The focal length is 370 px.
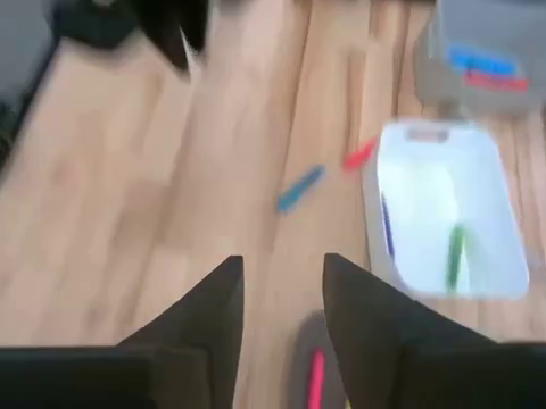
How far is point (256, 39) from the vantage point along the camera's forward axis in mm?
553

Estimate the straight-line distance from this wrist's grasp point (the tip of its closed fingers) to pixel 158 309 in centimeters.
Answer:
33.0

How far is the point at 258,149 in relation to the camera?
1.596 ft

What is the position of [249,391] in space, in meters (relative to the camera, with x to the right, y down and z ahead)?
(-0.025, 0.196, 0.383)

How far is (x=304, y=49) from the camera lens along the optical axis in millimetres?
559

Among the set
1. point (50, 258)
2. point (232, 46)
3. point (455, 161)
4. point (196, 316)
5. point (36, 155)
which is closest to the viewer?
point (196, 316)

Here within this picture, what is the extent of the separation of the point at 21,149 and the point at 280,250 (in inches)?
13.54

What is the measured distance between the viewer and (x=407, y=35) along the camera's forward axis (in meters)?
0.599

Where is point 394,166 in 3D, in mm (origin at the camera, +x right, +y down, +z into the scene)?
(158, -50, 493)

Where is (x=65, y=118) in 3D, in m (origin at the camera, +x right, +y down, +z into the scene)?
(-0.269, -0.111, 0.459)

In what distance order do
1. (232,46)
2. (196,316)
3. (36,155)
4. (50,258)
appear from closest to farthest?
(196,316)
(50,258)
(36,155)
(232,46)

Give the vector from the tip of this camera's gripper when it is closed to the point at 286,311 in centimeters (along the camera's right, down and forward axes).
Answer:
(1.1, 10.3, 30.8)

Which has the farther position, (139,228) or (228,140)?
(228,140)

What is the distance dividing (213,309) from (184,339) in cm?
1.1

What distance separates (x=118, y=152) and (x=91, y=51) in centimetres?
24.6

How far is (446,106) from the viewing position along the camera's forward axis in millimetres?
549

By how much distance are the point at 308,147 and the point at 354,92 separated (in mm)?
119

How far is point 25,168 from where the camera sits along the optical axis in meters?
0.428

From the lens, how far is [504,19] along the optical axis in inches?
21.87

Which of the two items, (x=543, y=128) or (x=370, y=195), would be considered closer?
(x=370, y=195)

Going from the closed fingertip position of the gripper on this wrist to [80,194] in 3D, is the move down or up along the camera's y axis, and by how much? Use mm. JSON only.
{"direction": "up", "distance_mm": 31}

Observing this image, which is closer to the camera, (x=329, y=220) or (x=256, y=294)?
(x=256, y=294)

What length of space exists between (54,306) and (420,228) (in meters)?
0.440

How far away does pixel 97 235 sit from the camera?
414mm

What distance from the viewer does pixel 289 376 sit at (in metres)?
0.394

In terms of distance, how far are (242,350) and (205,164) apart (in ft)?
0.748

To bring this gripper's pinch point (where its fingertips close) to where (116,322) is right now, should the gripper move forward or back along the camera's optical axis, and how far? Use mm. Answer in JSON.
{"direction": "forward", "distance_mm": 275}
